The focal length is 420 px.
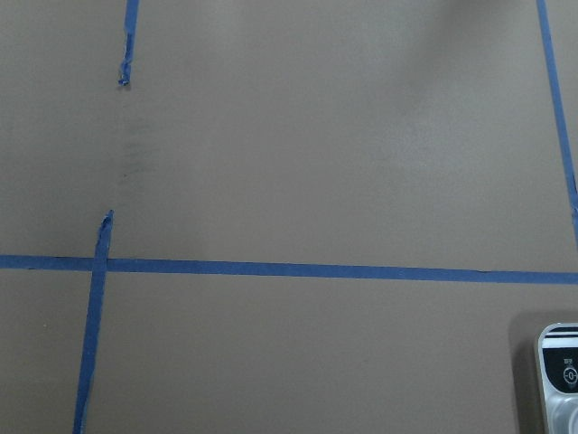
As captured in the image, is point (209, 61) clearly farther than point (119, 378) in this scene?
Yes

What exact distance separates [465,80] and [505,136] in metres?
0.063

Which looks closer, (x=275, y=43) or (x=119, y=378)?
(x=119, y=378)

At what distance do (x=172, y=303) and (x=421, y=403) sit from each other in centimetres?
20.2

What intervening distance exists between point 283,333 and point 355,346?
0.057 m

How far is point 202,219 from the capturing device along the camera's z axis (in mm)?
330

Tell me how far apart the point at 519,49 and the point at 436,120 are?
0.405 feet

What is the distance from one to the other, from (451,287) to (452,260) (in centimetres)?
2.2

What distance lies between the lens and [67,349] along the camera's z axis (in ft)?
0.973

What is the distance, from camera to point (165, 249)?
0.321 meters

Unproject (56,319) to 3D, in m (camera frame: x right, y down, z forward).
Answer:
(-0.167, 0.072, 0.300)

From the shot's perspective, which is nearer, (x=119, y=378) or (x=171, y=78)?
(x=119, y=378)

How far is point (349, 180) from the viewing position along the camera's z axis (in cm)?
35.3

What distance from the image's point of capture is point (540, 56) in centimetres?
40.8

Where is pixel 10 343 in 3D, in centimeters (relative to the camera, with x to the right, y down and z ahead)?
(-19.6, 8.7, 29.3)

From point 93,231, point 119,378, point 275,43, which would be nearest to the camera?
point 119,378

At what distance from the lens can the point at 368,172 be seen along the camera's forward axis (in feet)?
1.172

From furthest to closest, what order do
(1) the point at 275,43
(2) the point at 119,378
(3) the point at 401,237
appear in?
(1) the point at 275,43 → (3) the point at 401,237 → (2) the point at 119,378

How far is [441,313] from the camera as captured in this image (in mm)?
337

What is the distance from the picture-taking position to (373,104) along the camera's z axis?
373mm

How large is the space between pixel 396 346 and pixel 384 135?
0.177 m

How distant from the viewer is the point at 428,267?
0.345 metres

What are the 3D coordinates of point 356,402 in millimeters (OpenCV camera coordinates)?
(50, 136, 313)
